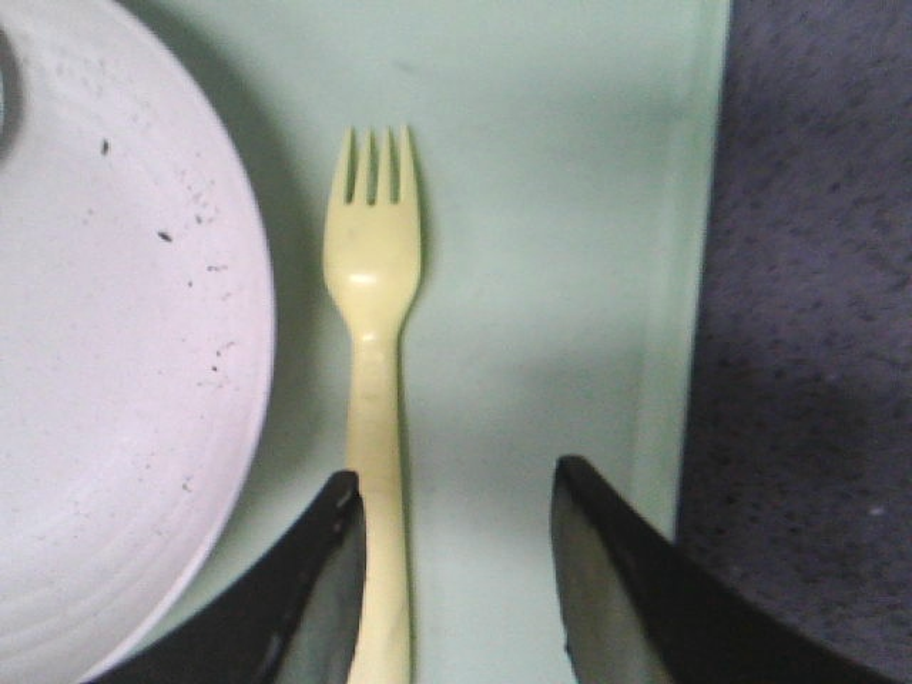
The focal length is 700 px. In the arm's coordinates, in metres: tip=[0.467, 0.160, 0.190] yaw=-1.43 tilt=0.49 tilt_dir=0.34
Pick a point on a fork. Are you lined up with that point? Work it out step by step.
Fork: pixel (372, 241)
Going straight down, the gripper lands at: (495, 479)
Gap right in the image ≈ -0.030 m
Gap up in the image ≈ 0.062 m
Image right, in the arm's axes = (cos(yaw), sin(yaw)) = (cos(-1.43), sin(-1.43)) = (0.140, -0.990)
Image up, in the arm's axes = (-sin(yaw), cos(yaw)) = (0.990, 0.140)
Move = gap right × image right + gap up × image up = -0.030 × (0.140, -0.990) + 0.062 × (0.990, 0.140) = (0.057, 0.038) m
New position = tip + move = (0.467, 0.160) + (0.057, 0.038) = (0.524, 0.198) m
Distance to move = √(0.057² + 0.038²) = 0.069 m
Lined up (within 0.02 m)? 0.069 ≥ 0.02, so no
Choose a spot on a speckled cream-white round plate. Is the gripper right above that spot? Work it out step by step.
Speckled cream-white round plate: pixel (137, 314)
Going straight down, the gripper lands at: (495, 479)
Gap right in the image ≈ -0.095 m
Gap up in the image ≈ 0.046 m
Image right, in the arm's axes = (cos(yaw), sin(yaw)) = (cos(-1.43), sin(-1.43)) = (0.140, -0.990)
Image up, in the arm's axes = (-sin(yaw), cos(yaw)) = (0.990, 0.140)
Move = gap right × image right + gap up × image up = -0.095 × (0.140, -0.990) + 0.046 × (0.990, 0.140) = (0.032, 0.100) m
New position = tip + move = (0.467, 0.160) + (0.032, 0.100) = (0.499, 0.260) m
Distance to move = √(0.032² + 0.100²) = 0.105 m
Lined up (within 0.02 m)? 0.105 ≥ 0.02, so no
